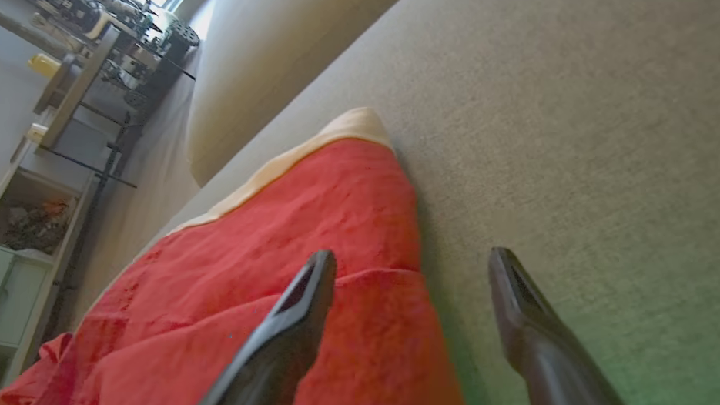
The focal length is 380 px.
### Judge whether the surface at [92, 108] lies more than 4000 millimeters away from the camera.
no

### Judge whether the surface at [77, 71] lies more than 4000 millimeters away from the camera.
no

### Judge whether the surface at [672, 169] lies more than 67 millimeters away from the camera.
yes

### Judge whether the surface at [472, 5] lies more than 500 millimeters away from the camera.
no

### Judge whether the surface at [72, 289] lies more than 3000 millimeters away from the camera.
no

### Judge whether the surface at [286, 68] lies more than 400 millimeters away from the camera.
yes

